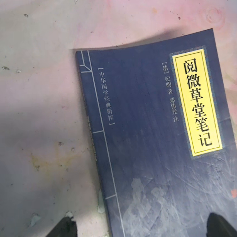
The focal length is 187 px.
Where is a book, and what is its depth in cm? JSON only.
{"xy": [163, 149], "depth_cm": 16.8}
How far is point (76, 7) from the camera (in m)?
0.175
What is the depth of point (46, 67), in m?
0.156
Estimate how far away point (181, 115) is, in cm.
17.5
